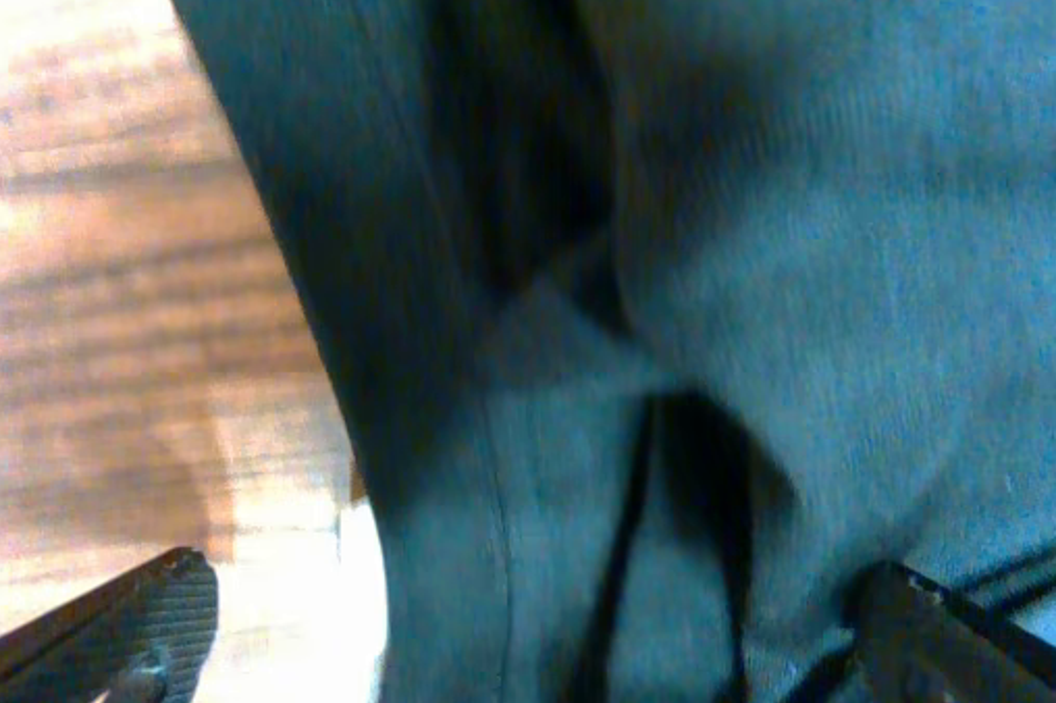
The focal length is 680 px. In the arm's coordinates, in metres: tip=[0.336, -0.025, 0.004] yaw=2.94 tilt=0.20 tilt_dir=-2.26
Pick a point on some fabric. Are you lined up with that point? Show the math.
Fabric: at (741, 236)
Where the gripper would land: (531, 554)
Gap right in the image ≈ 0.026 m
Gap up in the image ≈ 0.049 m
Image right, in the arm's axes = (cos(yaw), sin(yaw)) = (cos(2.94), sin(2.94)) = (-0.980, 0.200)
Image up, in the arm's axes = (-sin(yaw), cos(yaw)) = (-0.200, -0.980)
Move = gap right × image right + gap up × image up = 0.026 × (-0.980, 0.200) + 0.049 × (-0.200, -0.980) = (-0.035, -0.043) m
Goal = tip + move = (0.336, -0.025) + (-0.035, -0.043) = (0.301, -0.068) m
Distance to move = √((-0.035)² + (-0.043)²) = 0.055 m
Lined up (within 0.02 m)? 0.055 ≥ 0.02, so no
